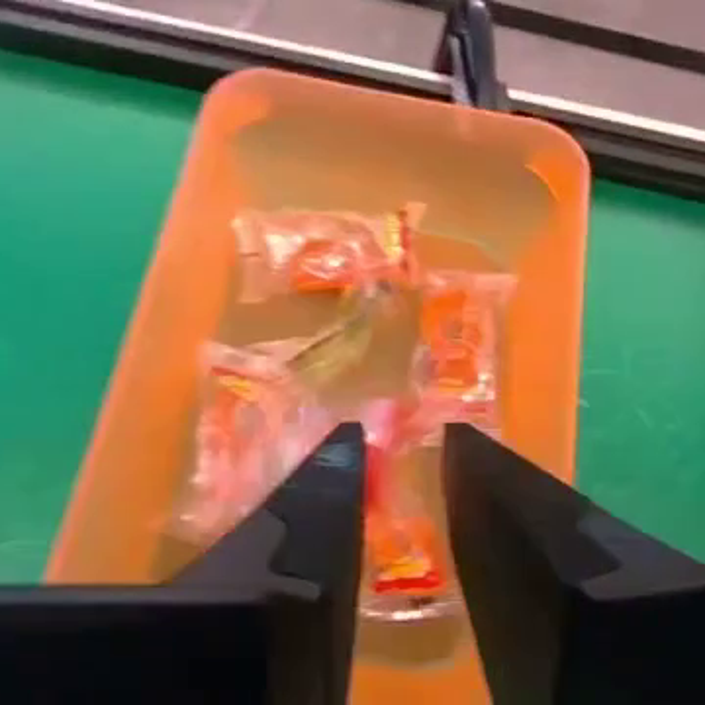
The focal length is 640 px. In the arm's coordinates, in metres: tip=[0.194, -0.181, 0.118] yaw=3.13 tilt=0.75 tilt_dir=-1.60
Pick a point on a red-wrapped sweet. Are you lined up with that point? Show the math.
Red-wrapped sweet: at (396, 525)
Where the gripper would land, going straight down: (381, 537)
Gap right in the image ≈ 0.005 m
Gap up in the image ≈ 0.004 m
Image right, in the arm's axes = (cos(yaw), sin(yaw)) = (cos(3.13), sin(3.13)) = (-1.000, 0.012)
Image up, in the arm's axes = (-sin(yaw), cos(yaw)) = (-0.012, -1.000)
Move = gap right * image right + gap up * image up = 0.005 * (-1.000, 0.012) + 0.004 * (-0.012, -1.000) = (-0.005, -0.004) m
Goal = tip + move = (0.194, -0.181) + (-0.005, -0.004) = (0.189, -0.185) m
Distance to move = sqrt((-0.005)^2 + (-0.004)^2) = 0.006 m
Lined up (within 0.02 m)? 0.006 < 0.02, so yes
